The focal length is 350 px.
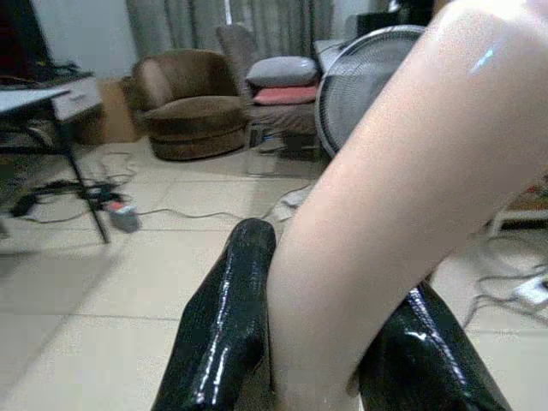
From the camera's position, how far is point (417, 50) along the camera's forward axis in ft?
0.202

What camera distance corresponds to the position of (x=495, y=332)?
0.927 metres

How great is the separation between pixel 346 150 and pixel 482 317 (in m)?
1.126

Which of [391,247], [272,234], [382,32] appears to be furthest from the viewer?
[382,32]

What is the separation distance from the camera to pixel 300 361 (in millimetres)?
62

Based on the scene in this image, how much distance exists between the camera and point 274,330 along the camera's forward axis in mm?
62

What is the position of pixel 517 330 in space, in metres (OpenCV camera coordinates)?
(0.654, 0.347, 0.926)

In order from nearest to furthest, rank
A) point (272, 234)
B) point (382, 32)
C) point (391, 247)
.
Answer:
point (391, 247)
point (272, 234)
point (382, 32)

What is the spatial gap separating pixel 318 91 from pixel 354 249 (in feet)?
3.197

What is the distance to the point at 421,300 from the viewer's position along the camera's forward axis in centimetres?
6.1

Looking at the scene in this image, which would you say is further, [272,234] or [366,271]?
[272,234]

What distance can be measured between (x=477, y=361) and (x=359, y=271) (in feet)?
0.075

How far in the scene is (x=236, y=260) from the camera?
66 millimetres

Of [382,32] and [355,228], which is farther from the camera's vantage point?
[382,32]

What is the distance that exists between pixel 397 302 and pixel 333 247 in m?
0.016

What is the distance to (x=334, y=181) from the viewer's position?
0.061 metres

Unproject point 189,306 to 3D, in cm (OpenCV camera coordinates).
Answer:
(-1.5, 1.9, 6.2)

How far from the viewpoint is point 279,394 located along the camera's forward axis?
6.6 centimetres

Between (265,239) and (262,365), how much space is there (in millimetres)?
27

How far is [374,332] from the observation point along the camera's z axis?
0.061 metres

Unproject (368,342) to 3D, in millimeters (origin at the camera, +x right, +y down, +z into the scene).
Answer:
(17, 25, 62)

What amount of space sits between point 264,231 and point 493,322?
1119 mm

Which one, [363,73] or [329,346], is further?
[363,73]
